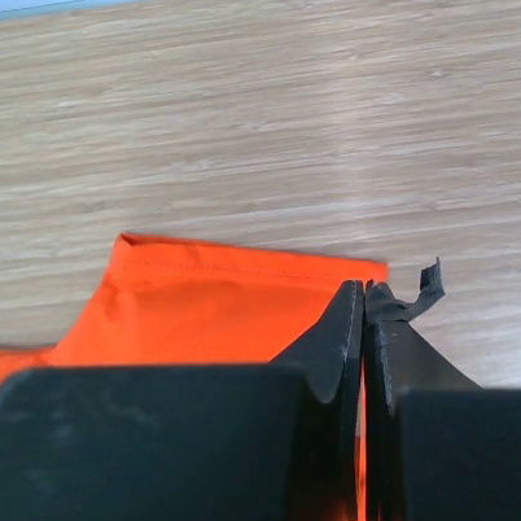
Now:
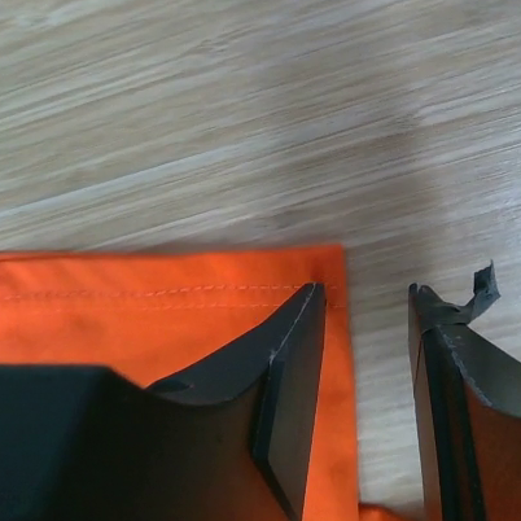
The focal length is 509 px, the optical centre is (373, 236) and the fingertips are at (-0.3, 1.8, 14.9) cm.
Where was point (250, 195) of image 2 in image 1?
[342, 230]
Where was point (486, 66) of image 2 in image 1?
[472, 186]
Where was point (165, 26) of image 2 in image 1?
[317, 141]
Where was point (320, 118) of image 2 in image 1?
[386, 197]
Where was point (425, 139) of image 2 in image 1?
[437, 216]
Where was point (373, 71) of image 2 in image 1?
[417, 179]
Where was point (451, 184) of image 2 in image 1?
[447, 241]
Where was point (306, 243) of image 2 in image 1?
[367, 260]
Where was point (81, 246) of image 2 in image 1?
[241, 243]
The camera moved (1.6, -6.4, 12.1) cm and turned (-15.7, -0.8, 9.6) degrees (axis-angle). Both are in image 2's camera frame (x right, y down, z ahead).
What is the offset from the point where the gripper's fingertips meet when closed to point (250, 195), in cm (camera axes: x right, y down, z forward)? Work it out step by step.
In image 1: (342, 230)
Lens distortion: small
With the camera's turn undone = (342, 230) rotated by (15.7, 0.8, -9.6) degrees = (335, 92)
Parallax in y = 92 - 195 = -103 px
Pixels from centre = 92 - 236 = -144 px
Depth = (focal length × move down - pixels from centre × move ahead) / parallax = (509 × (-6.4) - (-144) × 12.1) / (-103) = (-3257.6 - (-1742.4)) / (-103) = -1515.2 / (-103) = 14.7 cm
Right of the camera = (x - centre x) × depth / focal length = (250 - 373) × 14.7 / 509 = -3.6 cm
Down from the camera = (y - centre y) × depth / focal length = (195 - 236) × 14.7 / 509 = -1.2 cm
Offset = (right, down, depth) - fingertips = (-3.6, -1.2, 14.7) - (-0.3, 1.8, 14.9) = (-3.3, -3.0, -0.2) cm
Between the fingers? no
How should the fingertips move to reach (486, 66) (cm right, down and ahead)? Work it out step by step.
In image 1: (472, 186)
Lens distortion: small
With the camera's turn undone = (472, 186) rotated by (15.7, 0.8, -9.6) degrees = (464, 19)
Parallax in y = 19 - 66 = -47 px
Pixels from centre = 19 - 236 = -217 px
Depth = (focal length × move down - pixels from centre × move ahead) / parallax = (509 × (-6.4) - (-217) × 12.1) / (-47) = (-3257.6 - (-2625.7)) / (-47) = -631.9 / (-47) = 13.4 cm
Right of the camera = (x - centre x) × depth / focal length = (486 - 373) × 13.4 / 509 = 3.0 cm
Down from the camera = (y - centre y) × depth / focal length = (66 - 236) × 13.4 / 509 = -4.5 cm
Offset = (right, down, depth) - fingertips = (3.0, -4.5, 13.4) - (-0.3, 1.8, 14.9) = (3.3, -6.3, -1.5) cm
Between the fingers? no
